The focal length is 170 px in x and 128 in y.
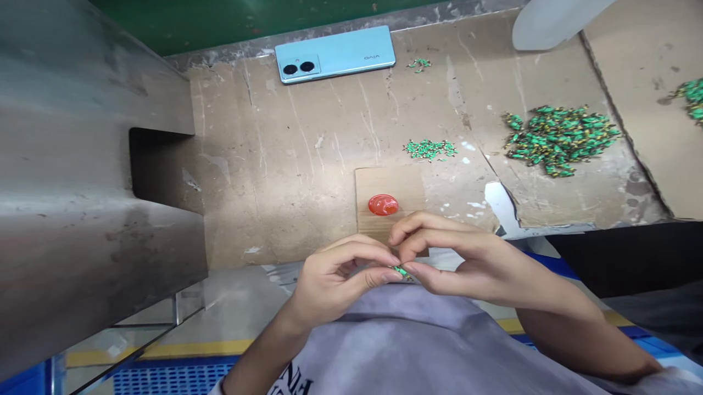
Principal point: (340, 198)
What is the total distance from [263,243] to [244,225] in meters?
0.045

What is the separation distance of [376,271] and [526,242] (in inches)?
50.60

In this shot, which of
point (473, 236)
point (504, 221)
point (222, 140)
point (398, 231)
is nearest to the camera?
point (473, 236)

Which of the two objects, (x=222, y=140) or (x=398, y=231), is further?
(x=222, y=140)

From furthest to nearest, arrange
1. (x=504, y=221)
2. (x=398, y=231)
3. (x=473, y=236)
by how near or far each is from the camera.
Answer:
(x=504, y=221), (x=398, y=231), (x=473, y=236)

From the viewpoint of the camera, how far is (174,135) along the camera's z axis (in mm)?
264

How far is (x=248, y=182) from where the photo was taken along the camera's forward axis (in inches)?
9.91

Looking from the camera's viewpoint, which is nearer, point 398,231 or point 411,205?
point 398,231

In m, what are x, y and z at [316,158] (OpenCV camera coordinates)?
(-0.034, -0.075, 0.245)

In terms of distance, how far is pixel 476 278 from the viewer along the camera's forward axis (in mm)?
130

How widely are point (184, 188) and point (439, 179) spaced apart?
374mm

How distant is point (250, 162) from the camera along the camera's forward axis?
0.251m

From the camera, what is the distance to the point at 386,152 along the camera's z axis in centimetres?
23.7

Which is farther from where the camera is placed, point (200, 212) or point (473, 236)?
point (200, 212)

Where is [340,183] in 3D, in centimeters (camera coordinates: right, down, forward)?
(-0.1, -2.9, 24.1)

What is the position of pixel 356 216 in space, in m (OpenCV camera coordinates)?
(0.022, 0.032, 0.236)

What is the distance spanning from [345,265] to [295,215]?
0.113 meters

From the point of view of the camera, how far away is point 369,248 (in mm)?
148

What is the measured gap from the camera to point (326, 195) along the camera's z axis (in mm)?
243

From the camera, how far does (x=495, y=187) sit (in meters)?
0.227

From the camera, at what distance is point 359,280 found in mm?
152

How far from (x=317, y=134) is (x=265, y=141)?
7.6 cm

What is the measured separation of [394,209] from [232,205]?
8.99 inches
